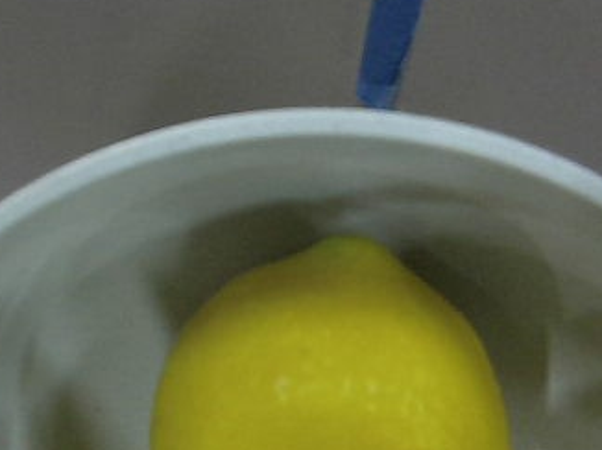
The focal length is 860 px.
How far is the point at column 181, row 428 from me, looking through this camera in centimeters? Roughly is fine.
13 cm
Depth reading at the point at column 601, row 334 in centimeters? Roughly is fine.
17 cm
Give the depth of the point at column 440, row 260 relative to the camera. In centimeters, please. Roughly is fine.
17 cm
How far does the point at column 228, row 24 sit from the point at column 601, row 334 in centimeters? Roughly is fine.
10 cm
